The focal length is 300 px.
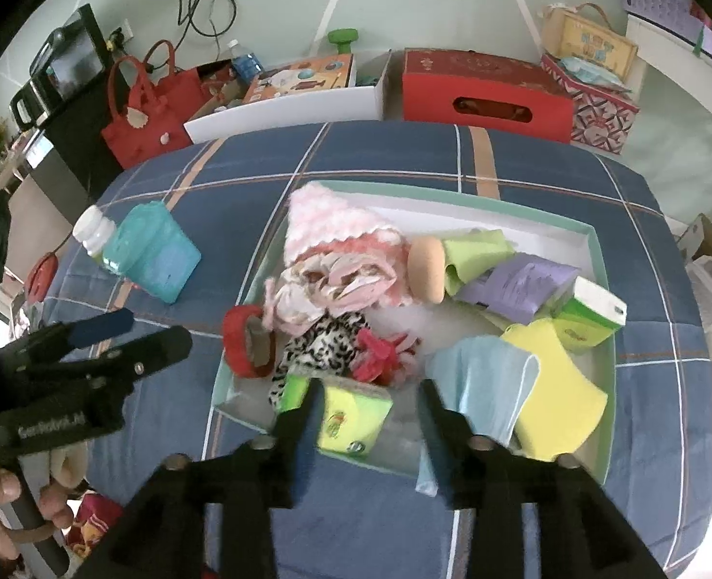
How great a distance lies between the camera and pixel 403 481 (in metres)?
0.172

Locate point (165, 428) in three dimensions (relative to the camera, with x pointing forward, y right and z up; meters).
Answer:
(0.212, -0.179, -0.125)

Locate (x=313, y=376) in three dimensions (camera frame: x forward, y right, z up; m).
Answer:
(0.165, -0.025, -0.050)

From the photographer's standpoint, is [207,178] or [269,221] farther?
[207,178]

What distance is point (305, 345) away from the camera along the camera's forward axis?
0.683 ft

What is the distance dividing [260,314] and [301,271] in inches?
1.77

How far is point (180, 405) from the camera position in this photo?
223 mm

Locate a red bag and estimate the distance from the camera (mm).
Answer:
(149,111), 466 mm

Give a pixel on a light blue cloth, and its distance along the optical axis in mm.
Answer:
[489, 378], 149 mm

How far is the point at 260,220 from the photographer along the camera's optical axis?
321 mm

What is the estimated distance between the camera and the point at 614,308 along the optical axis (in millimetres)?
143

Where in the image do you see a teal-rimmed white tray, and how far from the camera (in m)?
(577, 241), 0.232 m

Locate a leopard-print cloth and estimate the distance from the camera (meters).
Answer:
[329,340], 0.201 meters

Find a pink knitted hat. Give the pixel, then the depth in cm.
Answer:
(334, 223), 21.8 cm

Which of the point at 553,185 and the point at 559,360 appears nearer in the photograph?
the point at 559,360

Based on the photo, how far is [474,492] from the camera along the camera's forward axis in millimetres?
56

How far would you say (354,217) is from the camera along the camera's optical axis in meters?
0.220

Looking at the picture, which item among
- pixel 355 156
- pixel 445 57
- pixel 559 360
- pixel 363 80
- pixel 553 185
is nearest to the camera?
pixel 559 360

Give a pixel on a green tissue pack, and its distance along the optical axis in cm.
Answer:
(353, 417), 16.3 cm

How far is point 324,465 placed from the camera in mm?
185

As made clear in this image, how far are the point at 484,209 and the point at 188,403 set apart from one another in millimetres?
326

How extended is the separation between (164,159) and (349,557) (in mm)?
699

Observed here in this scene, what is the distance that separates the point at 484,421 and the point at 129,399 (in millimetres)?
329
